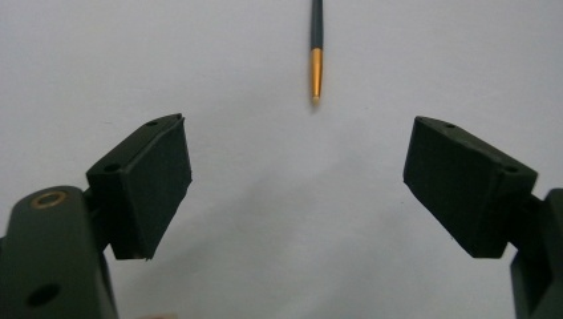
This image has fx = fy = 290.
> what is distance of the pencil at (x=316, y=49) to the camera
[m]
around 0.172 m
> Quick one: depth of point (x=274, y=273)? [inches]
around 4.6 in
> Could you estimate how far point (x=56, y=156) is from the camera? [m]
around 0.136 m
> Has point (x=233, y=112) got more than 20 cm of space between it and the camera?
no
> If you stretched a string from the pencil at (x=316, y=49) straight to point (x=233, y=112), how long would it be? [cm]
around 6.5 cm
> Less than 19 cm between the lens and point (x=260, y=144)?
yes
